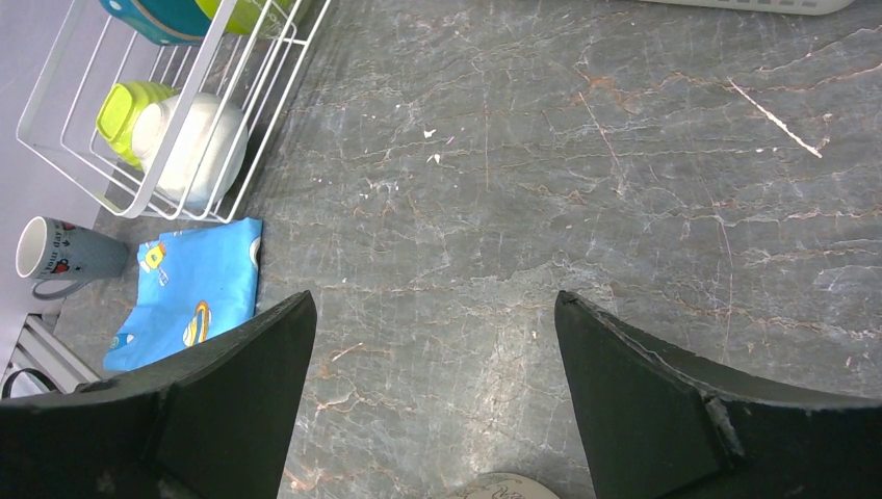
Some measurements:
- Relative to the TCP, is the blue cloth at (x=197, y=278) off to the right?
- no
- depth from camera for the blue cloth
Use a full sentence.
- The range from the camera to the blue cloth is 18.0 inches.
